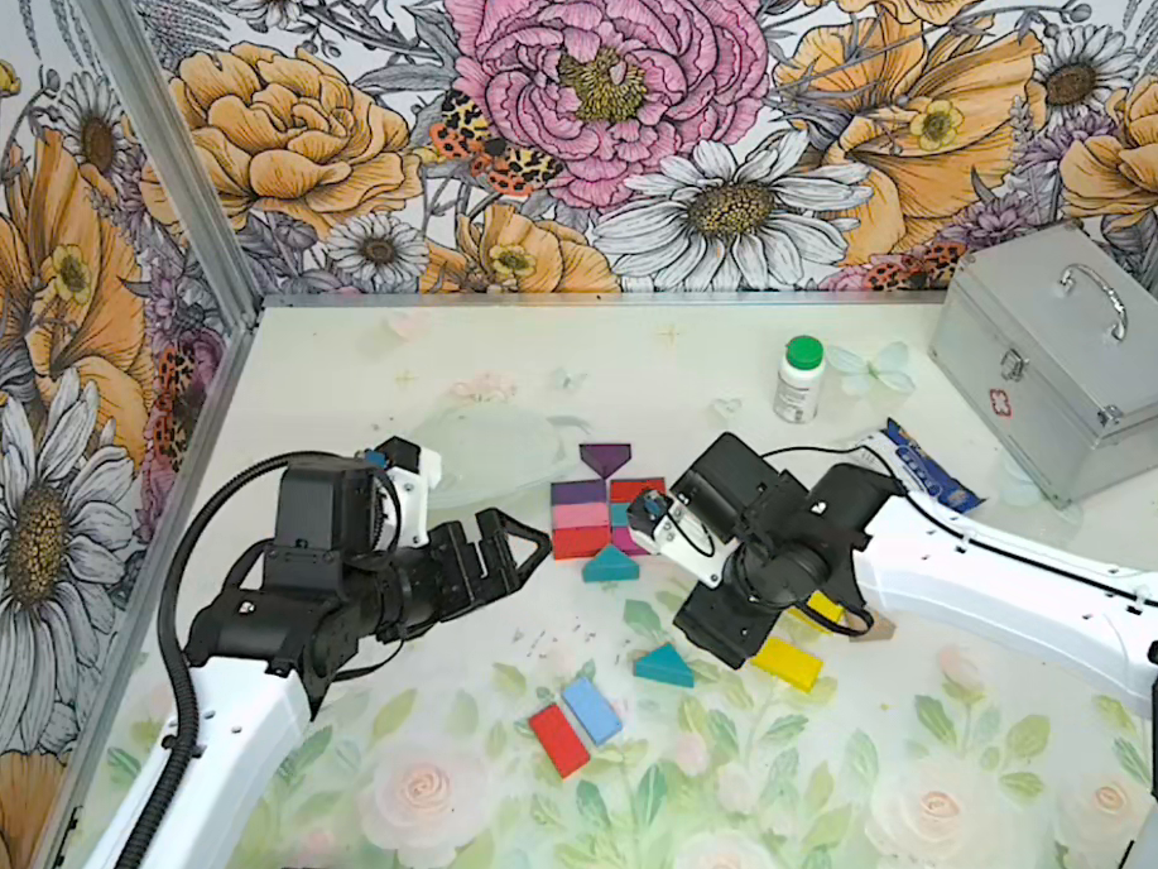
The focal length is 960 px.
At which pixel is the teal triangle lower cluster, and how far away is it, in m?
(609, 565), 0.975 m
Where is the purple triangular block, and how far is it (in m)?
(604, 457), 1.071 m
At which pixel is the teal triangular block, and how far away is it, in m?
(664, 663), 0.911 m
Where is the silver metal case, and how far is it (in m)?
(1032, 335), 0.993 m
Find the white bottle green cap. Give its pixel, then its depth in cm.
(794, 394), 107.7 cm
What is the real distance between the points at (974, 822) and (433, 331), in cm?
81.9
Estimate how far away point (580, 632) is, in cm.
95.0
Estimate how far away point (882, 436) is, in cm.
106.6
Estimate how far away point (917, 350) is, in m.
1.193
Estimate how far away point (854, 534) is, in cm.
58.6
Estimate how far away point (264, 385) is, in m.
1.162
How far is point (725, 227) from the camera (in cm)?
119.7
